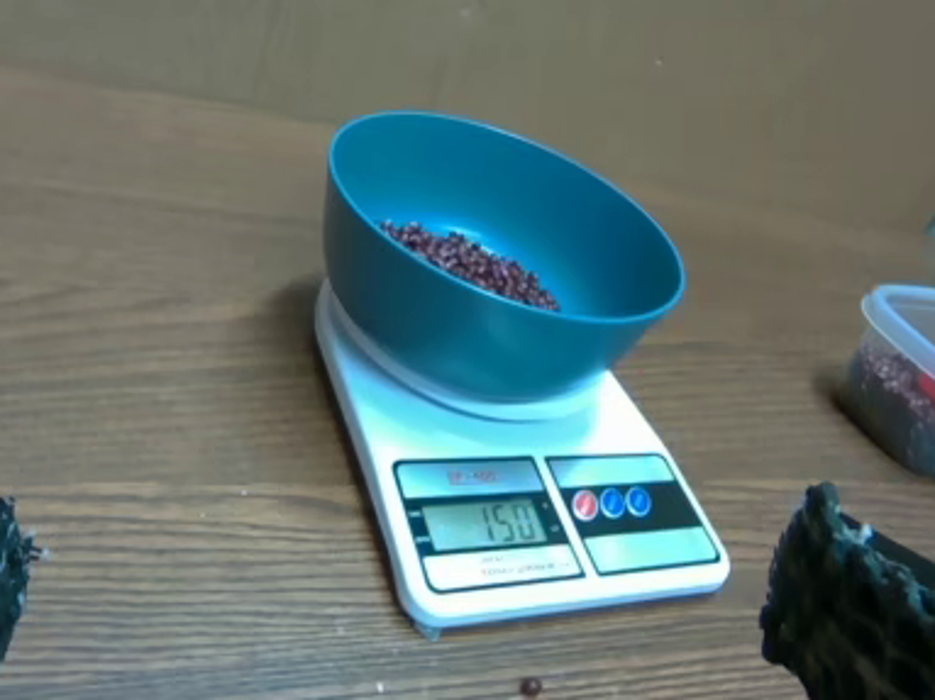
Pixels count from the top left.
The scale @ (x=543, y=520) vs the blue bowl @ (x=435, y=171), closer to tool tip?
The scale
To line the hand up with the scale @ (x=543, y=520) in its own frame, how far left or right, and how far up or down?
Right 5.2 cm and down 15.9 cm
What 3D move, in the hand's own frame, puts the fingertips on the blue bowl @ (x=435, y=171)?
Right 1.2 cm, down 7.3 cm and forward 33.8 cm
